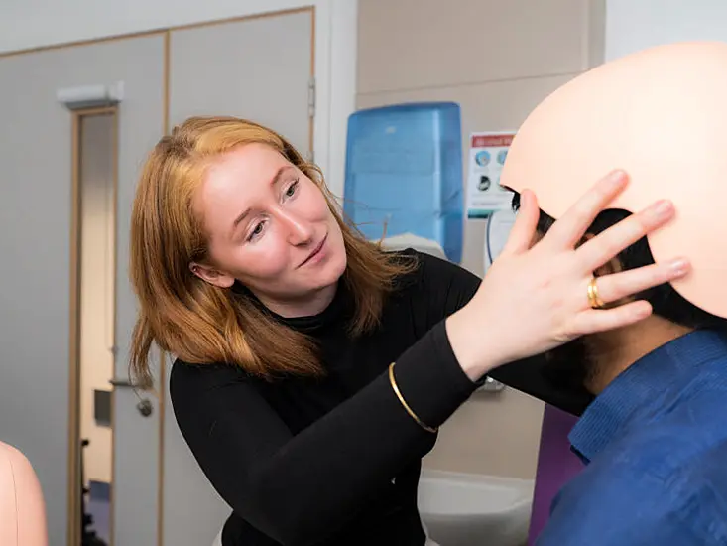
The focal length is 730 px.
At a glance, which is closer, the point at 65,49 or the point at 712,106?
the point at 712,106

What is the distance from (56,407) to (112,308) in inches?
18.3

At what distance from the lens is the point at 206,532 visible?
240cm

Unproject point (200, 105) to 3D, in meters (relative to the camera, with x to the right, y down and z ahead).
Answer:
(-0.53, -0.55, 2.37)

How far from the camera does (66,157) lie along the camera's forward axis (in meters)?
2.63

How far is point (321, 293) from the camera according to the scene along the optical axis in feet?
3.84

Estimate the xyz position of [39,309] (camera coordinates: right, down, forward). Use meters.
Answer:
(-1.21, 0.14, 2.70)

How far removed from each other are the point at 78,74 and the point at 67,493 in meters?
1.53

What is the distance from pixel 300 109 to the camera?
7.36ft

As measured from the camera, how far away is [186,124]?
1.10 m

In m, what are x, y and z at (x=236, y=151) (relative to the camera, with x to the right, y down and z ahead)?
(-0.18, -0.17, 1.02)

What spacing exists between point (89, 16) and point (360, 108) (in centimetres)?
118

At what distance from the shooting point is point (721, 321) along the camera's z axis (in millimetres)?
734

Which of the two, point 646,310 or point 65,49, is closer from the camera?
point 646,310

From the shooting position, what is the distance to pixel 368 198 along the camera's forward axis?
202cm

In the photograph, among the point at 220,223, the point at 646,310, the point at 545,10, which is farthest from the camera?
the point at 545,10

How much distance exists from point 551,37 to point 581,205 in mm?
1354

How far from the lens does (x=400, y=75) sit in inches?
80.2

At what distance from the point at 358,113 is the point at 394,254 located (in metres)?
0.88

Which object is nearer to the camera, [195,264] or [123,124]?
[195,264]

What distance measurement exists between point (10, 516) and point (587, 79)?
2.63 ft

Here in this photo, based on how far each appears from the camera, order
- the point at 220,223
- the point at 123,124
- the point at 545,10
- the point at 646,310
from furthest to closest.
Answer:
the point at 123,124 → the point at 545,10 → the point at 220,223 → the point at 646,310

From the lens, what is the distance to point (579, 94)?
2.38ft
